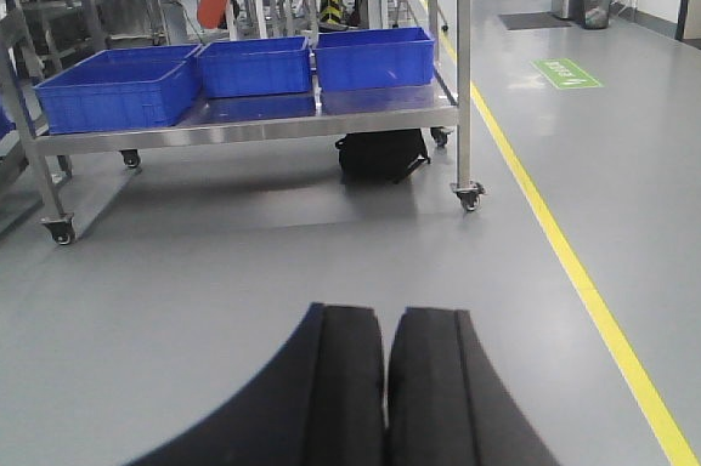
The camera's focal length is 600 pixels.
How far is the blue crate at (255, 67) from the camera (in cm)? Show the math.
Real size ~ 40.2 cm
Edge pixels: (200, 71), (309, 64)
Apparent size = sqrt((309 - 200)**2 + (71 - 64)**2) = 109 px
Depth = focal length * real size / apparent size = 600 * 40.2 / 109 = 221.3 cm
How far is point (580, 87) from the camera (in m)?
3.51
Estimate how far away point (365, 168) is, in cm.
241.9
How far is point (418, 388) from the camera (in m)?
0.09
